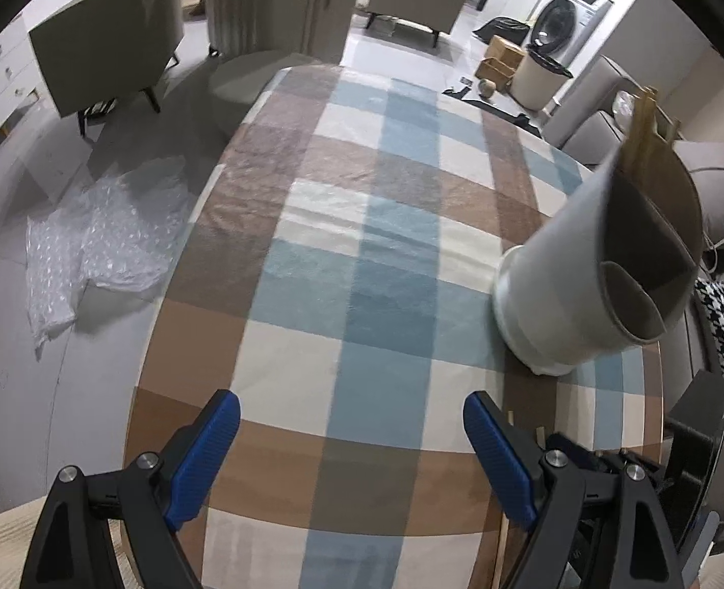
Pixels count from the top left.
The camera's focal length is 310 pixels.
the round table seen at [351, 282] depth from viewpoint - 22.1 centimeters.
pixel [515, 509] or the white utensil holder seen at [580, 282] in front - Pixel [515, 509].
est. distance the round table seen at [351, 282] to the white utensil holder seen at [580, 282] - 15.1 centimeters.
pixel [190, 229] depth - 20.8 centimeters.
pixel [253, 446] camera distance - 16.5 centimeters.
